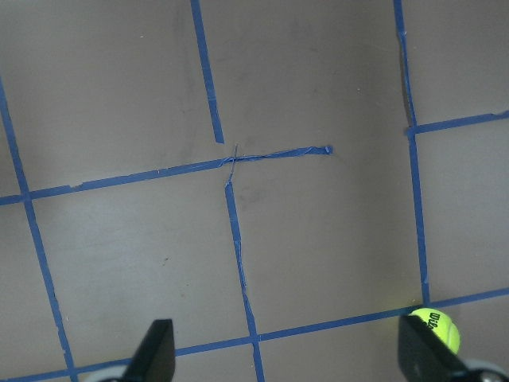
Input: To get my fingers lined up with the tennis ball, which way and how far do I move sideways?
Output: Right by 20.6 cm
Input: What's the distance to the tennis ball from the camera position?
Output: ~45.3 cm
